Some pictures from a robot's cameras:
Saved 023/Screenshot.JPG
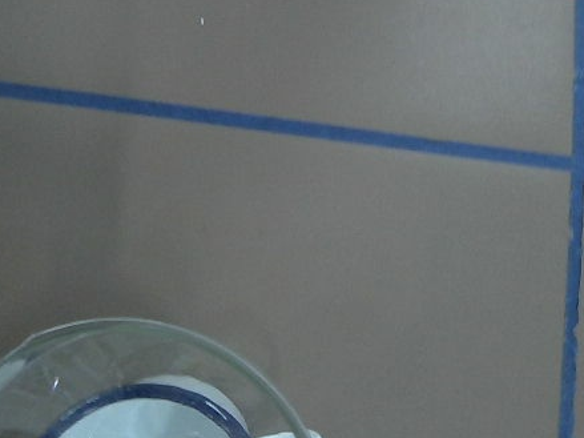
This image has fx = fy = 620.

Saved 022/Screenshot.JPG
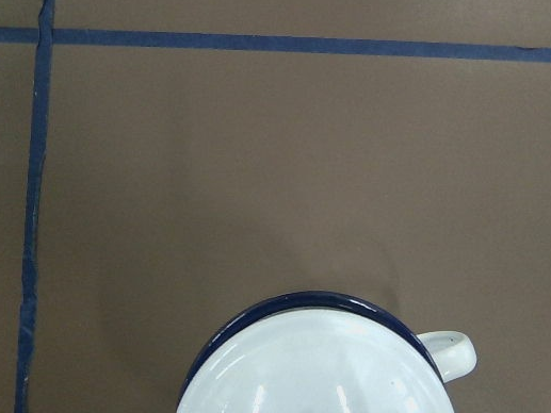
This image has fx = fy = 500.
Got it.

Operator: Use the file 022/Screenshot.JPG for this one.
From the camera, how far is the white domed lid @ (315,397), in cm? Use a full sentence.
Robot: The white domed lid @ (315,397) sits 17.3 centimeters from the camera.
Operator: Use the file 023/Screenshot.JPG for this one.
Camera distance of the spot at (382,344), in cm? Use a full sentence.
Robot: The estimated depth of the spot at (382,344) from the camera is 37.3 centimeters.
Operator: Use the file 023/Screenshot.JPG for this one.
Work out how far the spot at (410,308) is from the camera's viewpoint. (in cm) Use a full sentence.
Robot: The spot at (410,308) has a depth from the camera of 37.7 centimeters.
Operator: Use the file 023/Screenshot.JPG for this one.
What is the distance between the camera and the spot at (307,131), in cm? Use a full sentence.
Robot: The spot at (307,131) has a depth from the camera of 38.6 centimeters.
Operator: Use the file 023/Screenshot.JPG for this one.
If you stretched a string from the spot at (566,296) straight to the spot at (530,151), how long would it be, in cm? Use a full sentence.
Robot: The distance of the spot at (566,296) from the spot at (530,151) is about 9.4 centimeters.
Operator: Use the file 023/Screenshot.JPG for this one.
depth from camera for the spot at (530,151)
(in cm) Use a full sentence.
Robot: The photo places the spot at (530,151) at a depth of 39.6 centimeters.
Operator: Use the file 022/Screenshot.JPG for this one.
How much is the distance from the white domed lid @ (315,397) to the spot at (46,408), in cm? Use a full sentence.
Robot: distance from the white domed lid @ (315,397) to the spot at (46,408) is roughly 19.6 centimeters
